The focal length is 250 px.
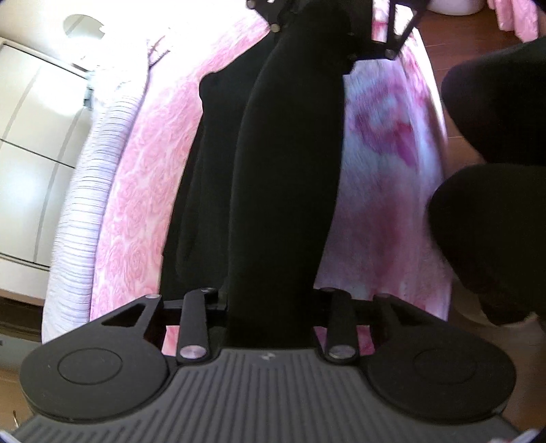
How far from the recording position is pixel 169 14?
2.203 ft

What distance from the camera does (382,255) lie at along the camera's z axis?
0.172 meters

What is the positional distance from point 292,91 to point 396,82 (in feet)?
0.511

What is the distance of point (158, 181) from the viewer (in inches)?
18.90

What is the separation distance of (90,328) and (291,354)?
0.063 metres

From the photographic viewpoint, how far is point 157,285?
37.9 centimetres

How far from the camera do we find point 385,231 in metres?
0.175

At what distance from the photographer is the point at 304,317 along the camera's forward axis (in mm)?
97

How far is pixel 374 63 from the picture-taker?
0.689 ft

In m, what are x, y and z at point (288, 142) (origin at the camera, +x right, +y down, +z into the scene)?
(0.007, -0.032, 0.103)

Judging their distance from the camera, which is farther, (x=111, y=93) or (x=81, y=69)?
(x=81, y=69)

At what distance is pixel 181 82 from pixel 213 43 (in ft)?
0.449

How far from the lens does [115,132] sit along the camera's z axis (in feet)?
2.179

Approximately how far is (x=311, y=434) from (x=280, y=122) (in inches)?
4.21

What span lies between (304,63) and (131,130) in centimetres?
78.7

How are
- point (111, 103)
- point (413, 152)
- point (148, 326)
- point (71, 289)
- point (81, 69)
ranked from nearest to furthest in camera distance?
point (148, 326)
point (413, 152)
point (71, 289)
point (111, 103)
point (81, 69)

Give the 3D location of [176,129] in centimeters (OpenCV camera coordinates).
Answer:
(-20.0, -19.1, 49.4)

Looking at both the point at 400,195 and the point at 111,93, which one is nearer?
the point at 400,195

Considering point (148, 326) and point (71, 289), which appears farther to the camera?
point (71, 289)

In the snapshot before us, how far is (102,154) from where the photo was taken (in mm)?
646

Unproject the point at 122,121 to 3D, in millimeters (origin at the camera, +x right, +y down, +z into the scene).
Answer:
(-477, -314, 676)

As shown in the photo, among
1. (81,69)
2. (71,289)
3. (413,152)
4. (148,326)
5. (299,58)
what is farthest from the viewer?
(81,69)

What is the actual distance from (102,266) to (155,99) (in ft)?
1.776
